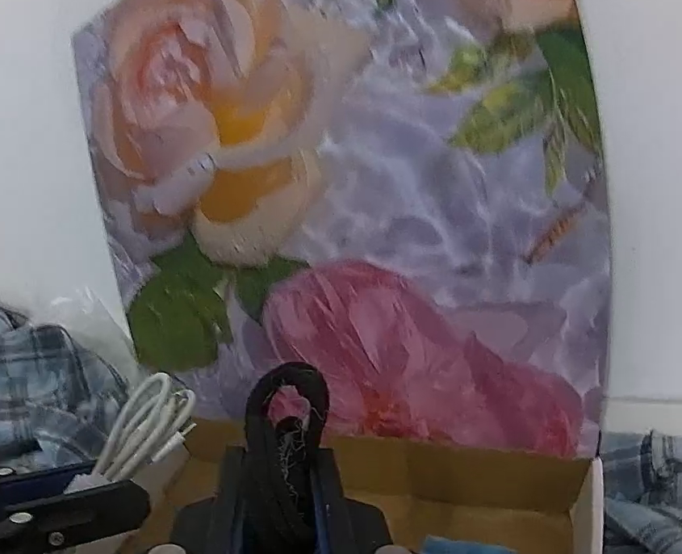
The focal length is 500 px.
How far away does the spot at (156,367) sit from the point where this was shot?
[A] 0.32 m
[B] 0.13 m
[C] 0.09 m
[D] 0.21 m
[A] 0.32 m
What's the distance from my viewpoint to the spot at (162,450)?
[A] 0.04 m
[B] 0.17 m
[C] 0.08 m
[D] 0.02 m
[B] 0.17 m
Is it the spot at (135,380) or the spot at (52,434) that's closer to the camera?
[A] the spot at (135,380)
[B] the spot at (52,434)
[B] the spot at (52,434)
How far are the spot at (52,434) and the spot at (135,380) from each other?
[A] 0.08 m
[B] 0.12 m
[B] 0.12 m
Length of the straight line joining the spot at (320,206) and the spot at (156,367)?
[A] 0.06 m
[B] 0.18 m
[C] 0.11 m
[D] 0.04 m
[B] 0.18 m
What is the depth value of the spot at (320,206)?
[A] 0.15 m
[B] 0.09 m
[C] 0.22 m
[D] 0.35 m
[C] 0.22 m
